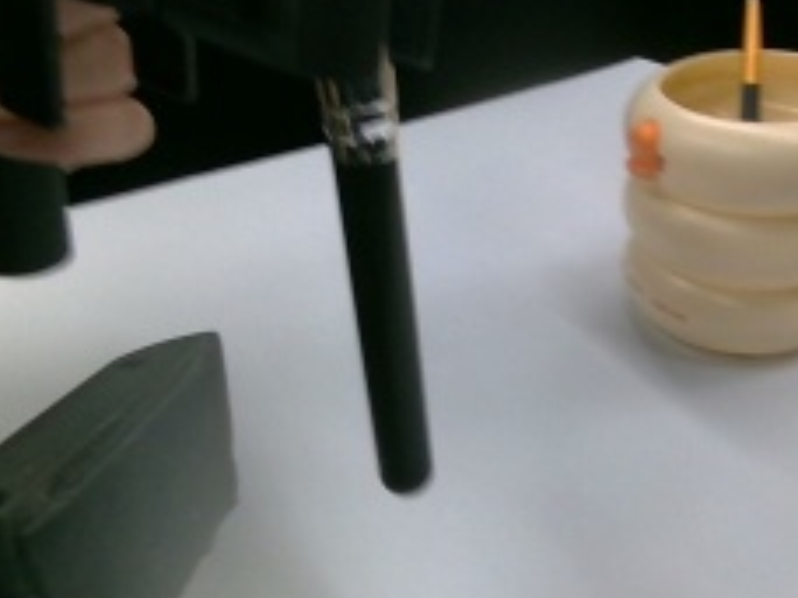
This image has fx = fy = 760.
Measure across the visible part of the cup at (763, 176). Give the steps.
Real size ≈ 12.7 cm
Edges: (763, 54), (763, 354)
Size in pixels = 354 - 54 = 300 px
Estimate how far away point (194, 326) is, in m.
0.362
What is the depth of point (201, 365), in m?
0.082
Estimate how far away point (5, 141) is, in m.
0.169
